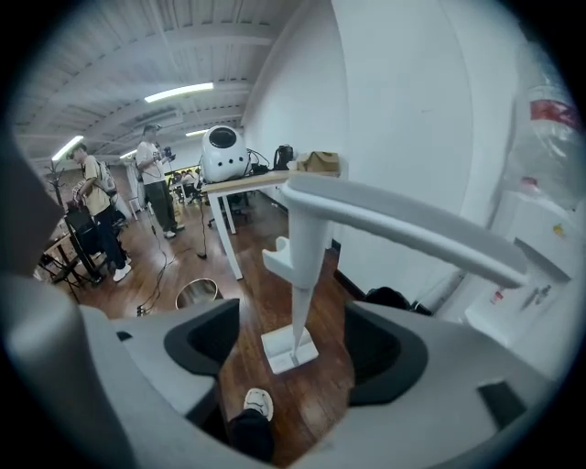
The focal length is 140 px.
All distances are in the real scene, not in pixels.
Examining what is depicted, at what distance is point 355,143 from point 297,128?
3.829 ft

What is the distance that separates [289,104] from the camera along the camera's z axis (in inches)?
53.58

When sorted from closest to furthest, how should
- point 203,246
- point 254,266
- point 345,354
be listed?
1. point 345,354
2. point 254,266
3. point 203,246

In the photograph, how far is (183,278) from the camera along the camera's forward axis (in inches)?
42.27

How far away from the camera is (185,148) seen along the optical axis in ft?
11.83

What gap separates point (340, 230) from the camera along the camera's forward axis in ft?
4.05

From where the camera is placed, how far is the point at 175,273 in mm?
1121

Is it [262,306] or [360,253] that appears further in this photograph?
[262,306]

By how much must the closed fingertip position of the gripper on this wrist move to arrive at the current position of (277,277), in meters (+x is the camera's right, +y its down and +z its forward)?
(-0.105, 0.310, 0.973)

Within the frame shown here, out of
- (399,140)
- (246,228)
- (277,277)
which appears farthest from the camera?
(246,228)

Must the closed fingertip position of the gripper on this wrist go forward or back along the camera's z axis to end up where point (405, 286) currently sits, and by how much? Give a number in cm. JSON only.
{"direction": "forward", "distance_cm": 39.5}

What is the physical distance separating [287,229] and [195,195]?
161.93 inches

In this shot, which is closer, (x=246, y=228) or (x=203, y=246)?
(x=203, y=246)

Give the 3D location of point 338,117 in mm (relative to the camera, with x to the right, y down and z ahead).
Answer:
(358, -880, 849)

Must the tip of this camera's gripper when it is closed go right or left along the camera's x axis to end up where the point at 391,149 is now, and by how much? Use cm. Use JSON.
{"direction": "right", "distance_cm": 40.1}

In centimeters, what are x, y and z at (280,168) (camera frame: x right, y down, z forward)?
(-13.8, -80.1, 162.5)

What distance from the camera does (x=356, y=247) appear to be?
75.8 cm

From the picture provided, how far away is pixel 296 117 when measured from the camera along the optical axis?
4.385 feet

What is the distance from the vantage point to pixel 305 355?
1.786ft

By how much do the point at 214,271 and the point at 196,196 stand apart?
164.84 inches

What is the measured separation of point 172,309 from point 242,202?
7.980 feet

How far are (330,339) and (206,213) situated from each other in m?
3.09

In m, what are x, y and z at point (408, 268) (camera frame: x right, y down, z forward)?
(0.503, 0.158, 0.478)

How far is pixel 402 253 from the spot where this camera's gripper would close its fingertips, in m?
0.62

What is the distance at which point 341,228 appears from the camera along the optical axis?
3.991 feet

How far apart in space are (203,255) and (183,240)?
0.75 m

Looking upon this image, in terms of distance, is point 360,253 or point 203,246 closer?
point 360,253
